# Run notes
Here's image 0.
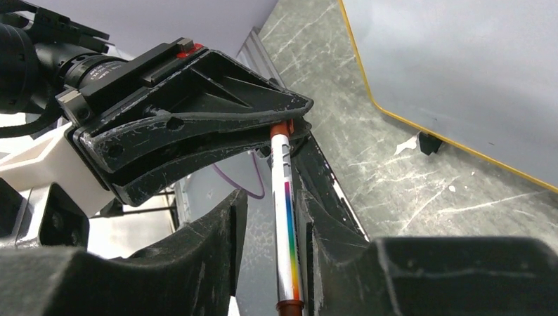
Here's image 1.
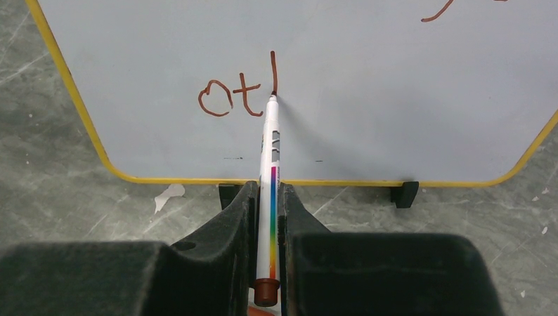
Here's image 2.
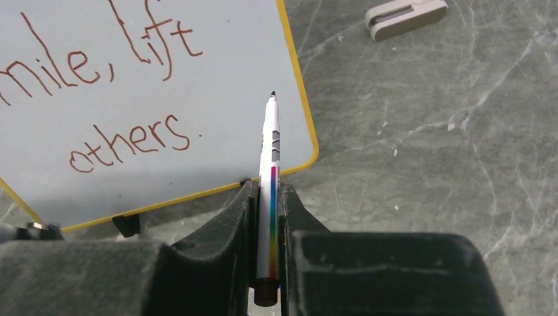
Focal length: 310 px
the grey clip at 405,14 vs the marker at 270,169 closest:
The marker.
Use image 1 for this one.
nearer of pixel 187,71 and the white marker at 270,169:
The white marker at 270,169.
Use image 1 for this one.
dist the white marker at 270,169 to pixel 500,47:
16.4 centimeters.
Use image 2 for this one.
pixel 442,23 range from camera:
41.7 centimeters.
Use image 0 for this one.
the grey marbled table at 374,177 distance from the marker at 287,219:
34.0 centimeters.
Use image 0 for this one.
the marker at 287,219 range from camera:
13.6 centimeters.
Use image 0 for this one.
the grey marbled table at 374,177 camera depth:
44.7 centimeters.
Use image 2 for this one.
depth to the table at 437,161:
35.6 centimeters.
